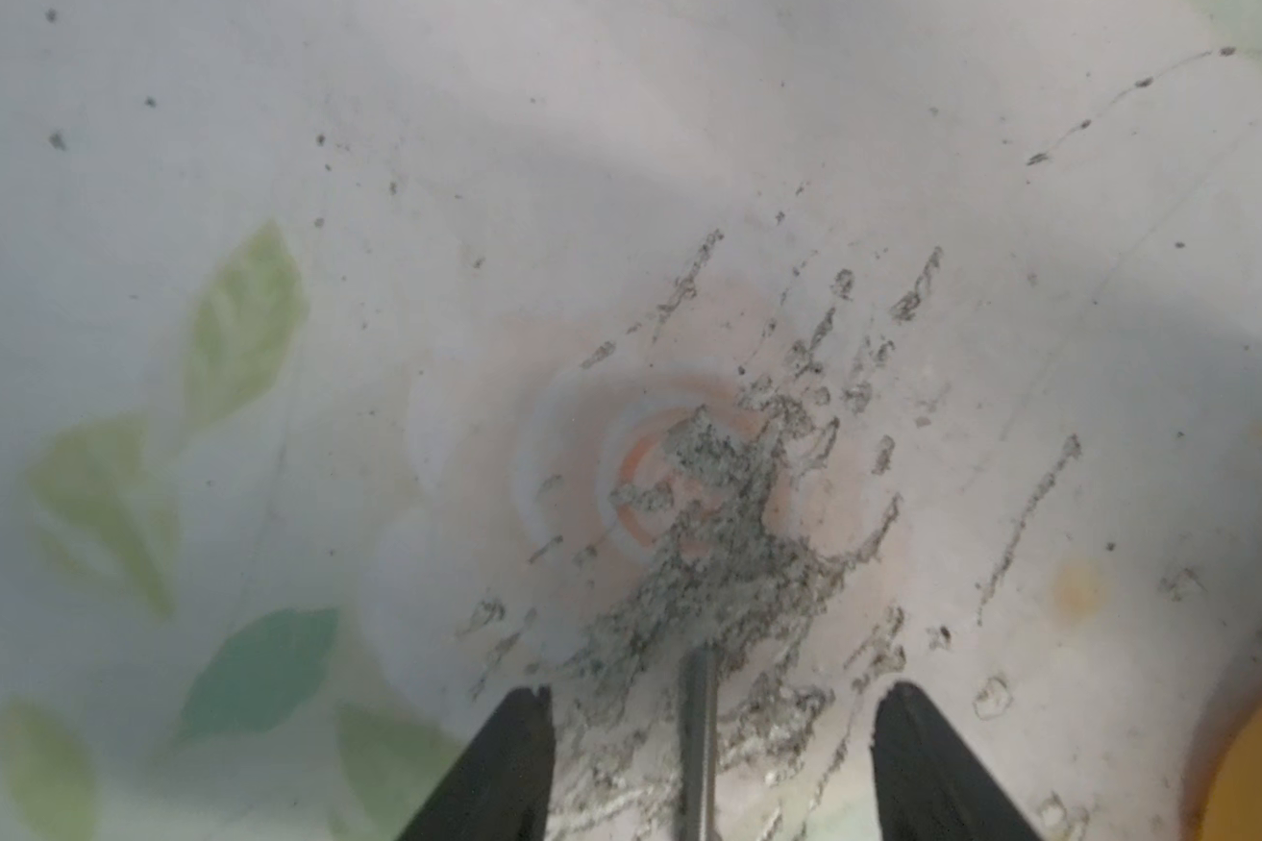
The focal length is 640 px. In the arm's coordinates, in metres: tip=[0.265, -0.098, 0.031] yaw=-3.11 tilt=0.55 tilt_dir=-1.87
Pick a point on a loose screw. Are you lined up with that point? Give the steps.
Loose screw: pixel (696, 749)
Where the gripper would land: (687, 632)
Gap right in the image ≈ 0.001 m
Gap up in the image ≈ -0.020 m
Image right, in the arm's axes = (cos(yaw), sin(yaw)) = (cos(-3.11), sin(-3.11)) = (-1.000, -0.032)
Image up, in the arm's axes = (-sin(yaw), cos(yaw)) = (0.032, -1.000)
Move = gap right × image right + gap up × image up = 0.001 × (-1.000, -0.032) + (-0.020) × (0.032, -1.000) = (-0.002, 0.020) m
New position = tip + move = (0.265, -0.098) + (-0.002, 0.020) = (0.263, -0.078) m
Length of the move = √((-0.002)² + 0.020²) = 0.02010 m
Lined up (within 0.02 m)? 0.02010 ≥ 0.02, so no
